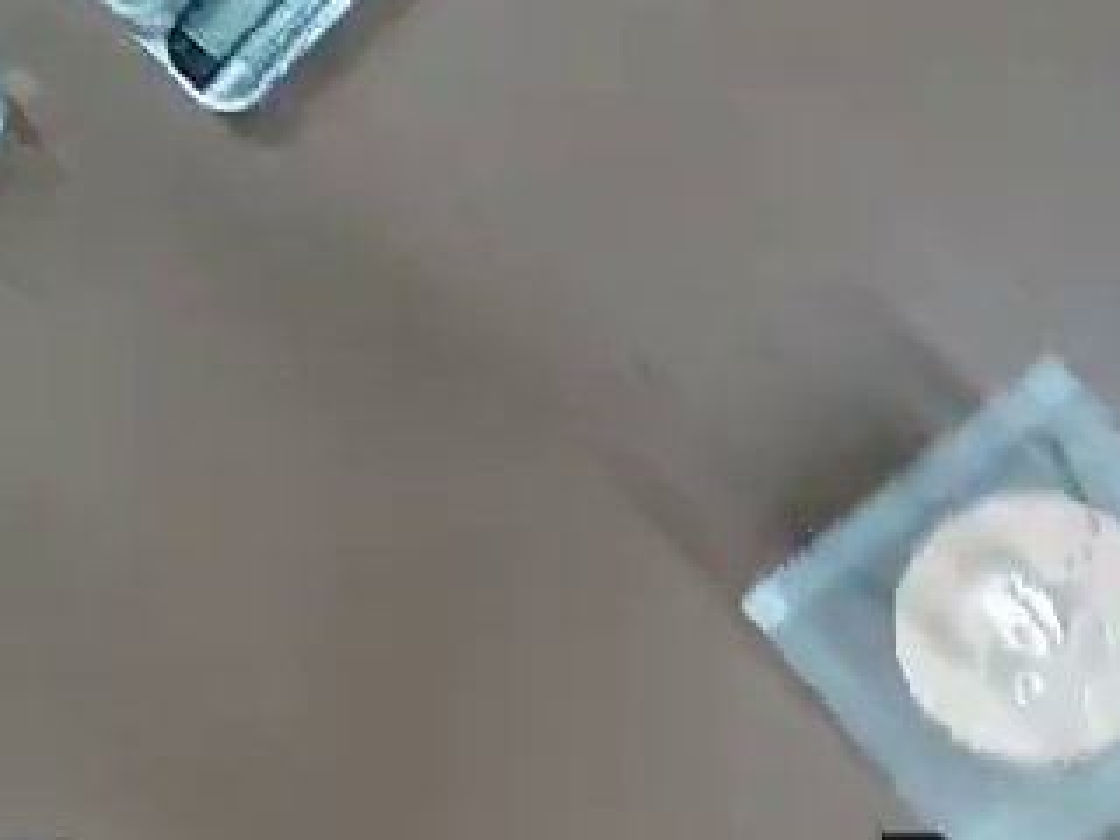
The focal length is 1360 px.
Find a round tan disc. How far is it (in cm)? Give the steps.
Location: (1030, 607)
Edges: (1032, 495), (1032, 764)
Apparent size = 764 − 495 = 269 px
Physical size ≈ 8.4 cm
Distance = focal length × physical size / apparent size = 1360 × 8.4 / 269 = 42.5 cm
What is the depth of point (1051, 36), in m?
0.542
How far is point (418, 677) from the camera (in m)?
0.579
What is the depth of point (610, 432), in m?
0.566
